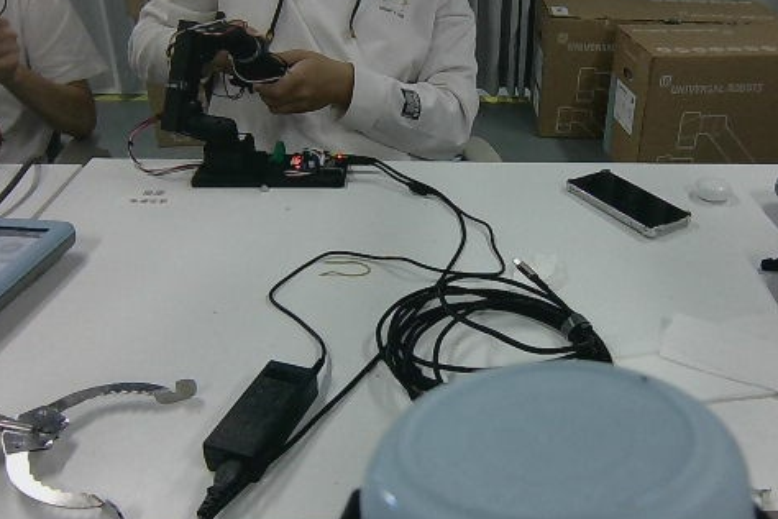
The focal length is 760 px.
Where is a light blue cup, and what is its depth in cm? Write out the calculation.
Position in the image: (549, 501)
Opposite edges: (361, 501), (750, 501)
Apparent size = 750 - 361 = 389 px
Physical size ≈ 6.0 cm
Distance from the camera = focal length × physical size / apparent size = 760 × 6.0 / 389 = 11.7 cm
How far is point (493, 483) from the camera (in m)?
0.111
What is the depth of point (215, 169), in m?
1.007
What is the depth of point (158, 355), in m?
0.708
